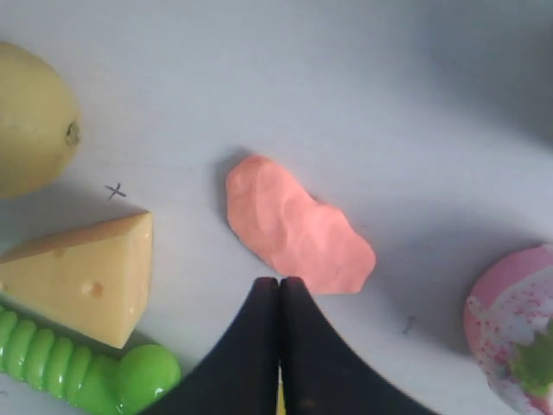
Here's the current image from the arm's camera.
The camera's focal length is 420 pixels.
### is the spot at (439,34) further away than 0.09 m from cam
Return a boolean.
true

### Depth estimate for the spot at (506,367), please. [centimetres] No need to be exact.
16 cm

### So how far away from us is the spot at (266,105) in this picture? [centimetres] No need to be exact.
18 cm

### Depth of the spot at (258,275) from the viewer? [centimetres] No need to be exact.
20 cm

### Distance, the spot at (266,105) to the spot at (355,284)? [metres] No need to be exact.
0.09 m

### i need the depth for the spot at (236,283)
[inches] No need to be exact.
8 in

